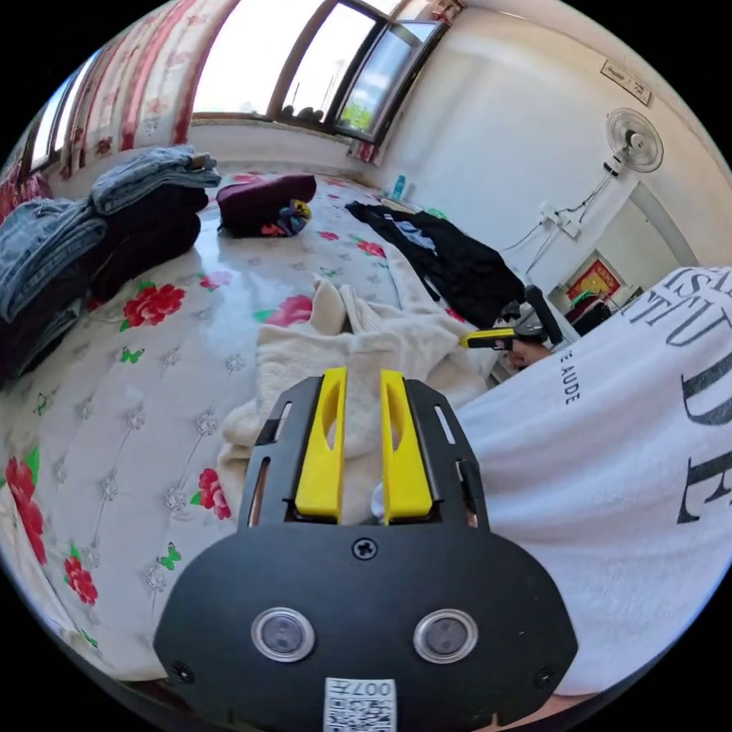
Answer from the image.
[request] Let me know the depth of the spot at x=405, y=241.
[reply] Approximately 983 mm.
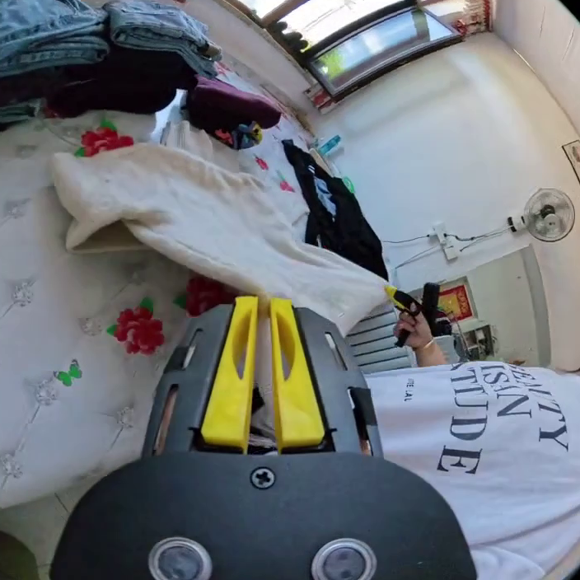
[request] Let me know the depth of the spot at x=329, y=97.
[reply] Approximately 1805 mm.
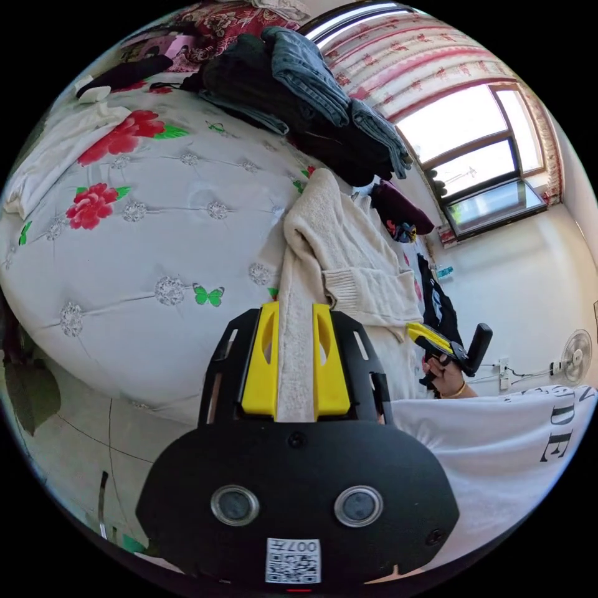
[request] Let me know the depth of the spot at x=359, y=169.
[reply] Approximately 533 mm.
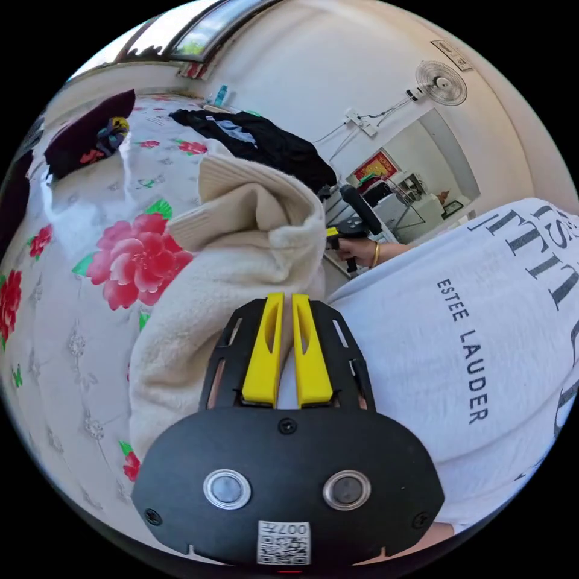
[request] Let me know the depth of the spot at x=286, y=151.
[reply] Approximately 665 mm.
